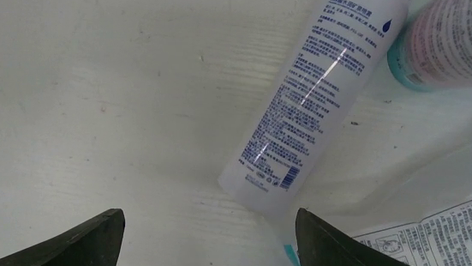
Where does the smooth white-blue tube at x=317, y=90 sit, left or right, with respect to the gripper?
Right
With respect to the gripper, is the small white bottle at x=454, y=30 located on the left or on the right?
Right
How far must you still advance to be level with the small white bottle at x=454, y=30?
31 millimetres
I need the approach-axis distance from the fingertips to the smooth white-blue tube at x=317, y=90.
54 millimetres
